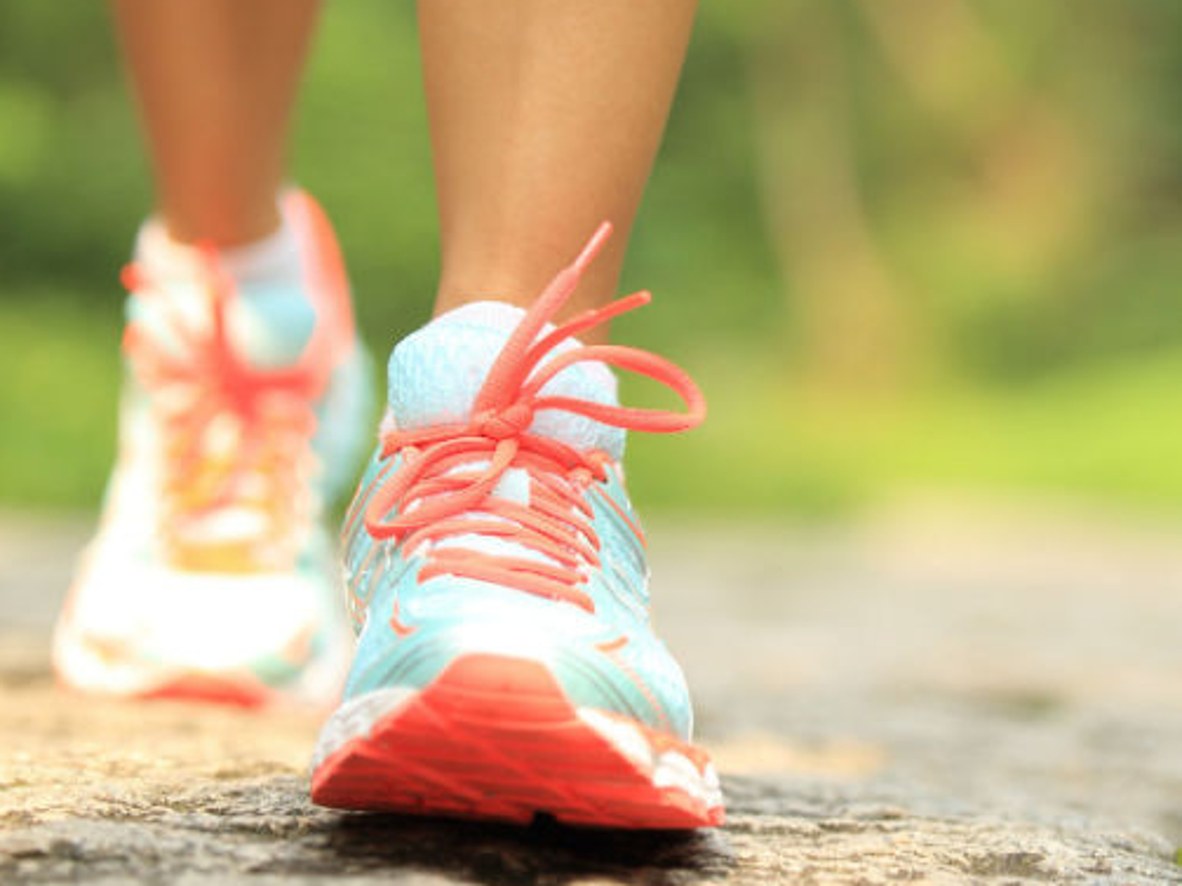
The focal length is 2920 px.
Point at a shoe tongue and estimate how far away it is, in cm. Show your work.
Pixel: (468, 363)
Opposite edges: (393, 353), (616, 405)
Size in the image = √((616 - 393)² + (405 - 353)²) = 229 px
Actual size ≈ 6.5 cm
Depth = focal length × actual size / size in the image = 2920 × 6.5 / 229 = 82.9 cm
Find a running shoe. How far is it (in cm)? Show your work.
Pixel: (511, 588)
Opposite edges: (511, 306), (515, 819)
Size in the image = √((515 - 511)² + (819 - 306)²) = 513 px
Actual size ≈ 13.7 cm
Depth = focal length × actual size / size in the image = 2920 × 13.7 / 513 = 78.0 cm
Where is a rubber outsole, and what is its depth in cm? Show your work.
Pixel: (515, 755)
Opposite edges: (332, 746), (713, 774)
Size in the image = √((713 - 332)² + (774 - 746)²) = 382 px
Actual size ≈ 9.7 cm
Depth = focal length × actual size / size in the image = 2920 × 9.7 / 382 = 74.1 cm
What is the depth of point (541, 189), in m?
0.832
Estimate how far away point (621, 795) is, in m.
0.743
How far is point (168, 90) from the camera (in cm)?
116.1
